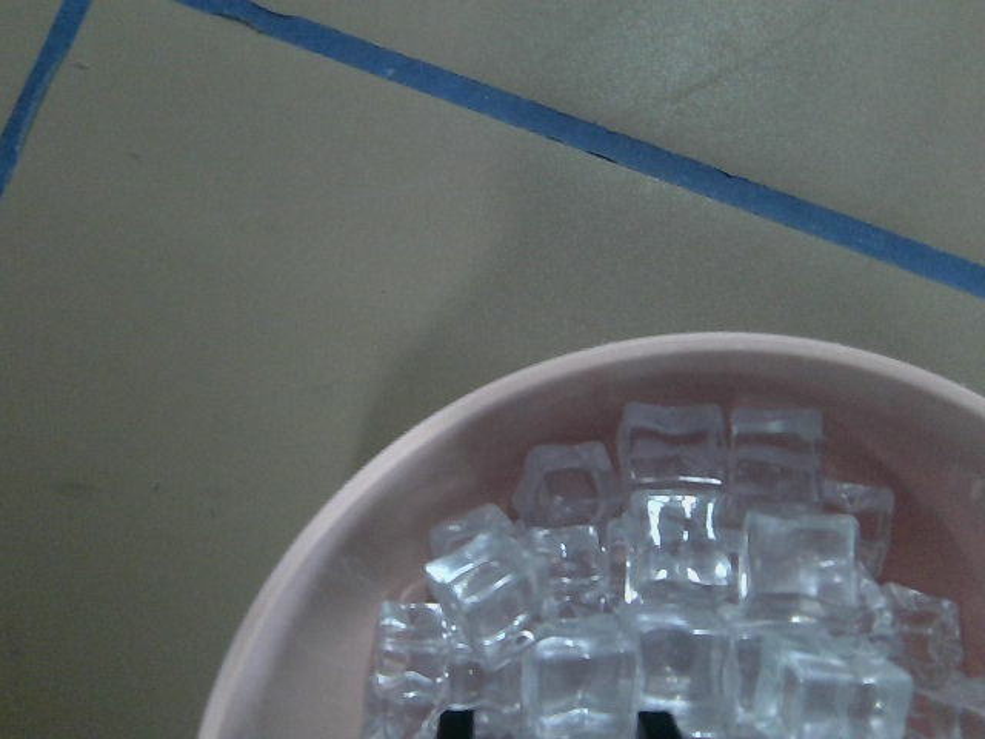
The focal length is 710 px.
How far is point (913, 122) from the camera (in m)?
0.233
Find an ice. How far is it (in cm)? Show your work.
Position in the image: (579, 668)
Opposite edges: (522, 676), (636, 676)
Apparent size = 636 - 522 = 114 px
Actual size ≈ 2.7 cm
Distance from the camera = focal length * actual size / apparent size = 710 * 2.7 / 114 = 16.8 cm
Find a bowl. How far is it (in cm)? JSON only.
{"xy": [904, 430], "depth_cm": 15.1}
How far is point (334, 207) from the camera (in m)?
0.239
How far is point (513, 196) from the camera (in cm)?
23.7
